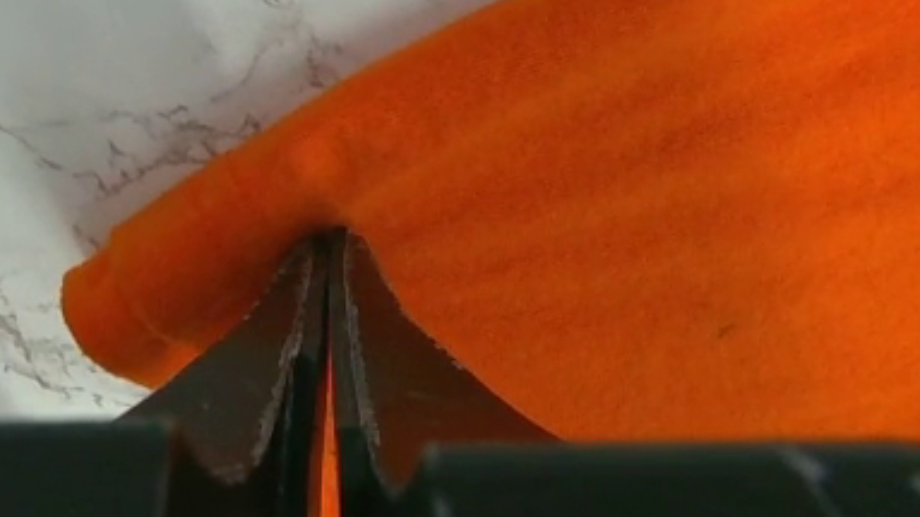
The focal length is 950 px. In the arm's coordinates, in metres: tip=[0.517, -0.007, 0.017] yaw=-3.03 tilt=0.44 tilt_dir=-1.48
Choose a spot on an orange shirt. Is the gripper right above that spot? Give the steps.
Orange shirt: pixel (707, 181)
Spot straight below the gripper: (325, 246)
Offset right in the image ≈ 0.061 m
Offset up in the image ≈ 0.011 m
Image right, in the arm's axes = (cos(yaw), sin(yaw)) = (cos(-3.03), sin(-3.03)) = (-0.994, -0.111)
Image up, in the arm's axes = (-sin(yaw), cos(yaw)) = (0.111, -0.994)
Move = offset right × image right + offset up × image up = 0.061 × (-0.994, -0.111) + 0.011 × (0.111, -0.994) = (-0.059, -0.018) m
Goal = tip + move = (0.517, -0.007) + (-0.059, -0.018) = (0.458, -0.025) m
Distance to move = √((-0.059)² + (-0.018)²) = 0.062 m
Lined up (within 0.02 m)? 0.062 ≥ 0.02, so no
